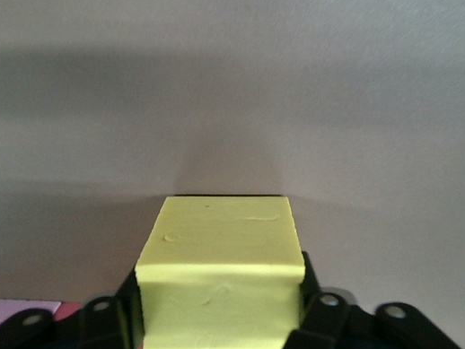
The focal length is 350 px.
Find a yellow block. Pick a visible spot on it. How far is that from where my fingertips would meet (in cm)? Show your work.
Where the fingertips would meet: pixel (224, 266), depth ≈ 16.4 cm
Yellow block: pixel (220, 268), depth ≈ 12.1 cm
Forward = object depth - fingertip depth = 12.1 - 16.4 = -4.3 cm
Right of the fingertips ≈ 0.1 cm
Down from the fingertips ≈ -1.5 cm
Total distance = sqrt(forward^2 + right^2 + down^2) = sqrt((-4.3)^2 + 0.1^2 + (-1.5)^2) = 4.6 cm
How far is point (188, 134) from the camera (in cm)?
17.3
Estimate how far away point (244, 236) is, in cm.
13.8
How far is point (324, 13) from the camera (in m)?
0.16
